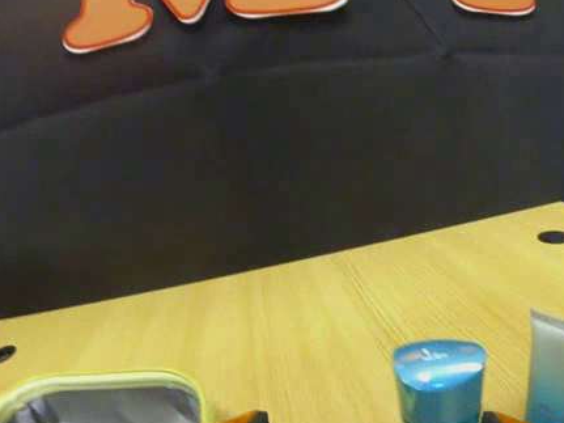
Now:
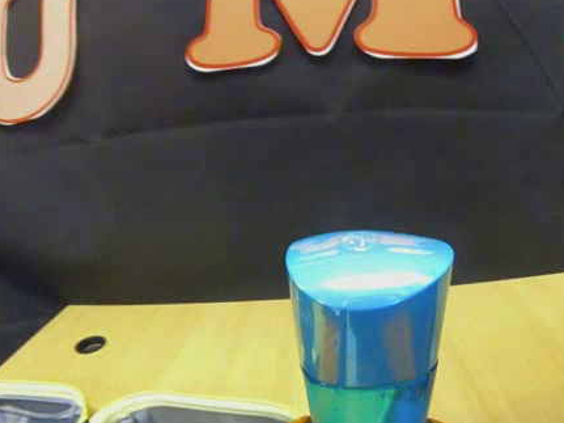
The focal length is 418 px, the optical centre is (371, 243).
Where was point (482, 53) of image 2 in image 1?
[354, 4]
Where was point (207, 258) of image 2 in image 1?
[102, 248]
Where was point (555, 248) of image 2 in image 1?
[459, 195]
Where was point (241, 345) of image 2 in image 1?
[145, 332]
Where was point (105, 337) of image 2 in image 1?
[15, 346]
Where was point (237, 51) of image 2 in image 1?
[111, 29]
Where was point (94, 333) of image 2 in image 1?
[5, 343]
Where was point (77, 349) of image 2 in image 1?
out of view
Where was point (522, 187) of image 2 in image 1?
[413, 135]
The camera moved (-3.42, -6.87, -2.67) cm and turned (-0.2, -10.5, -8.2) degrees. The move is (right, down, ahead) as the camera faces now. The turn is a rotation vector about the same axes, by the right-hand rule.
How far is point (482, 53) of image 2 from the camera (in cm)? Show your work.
In image 1: (354, 4)
Lens distortion: too large to triangulate
Estimated depth ≈ 50.1 cm
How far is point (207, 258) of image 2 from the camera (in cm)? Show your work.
In image 1: (102, 248)
Lens distortion: too large to triangulate
Estimated depth ≈ 60.6 cm
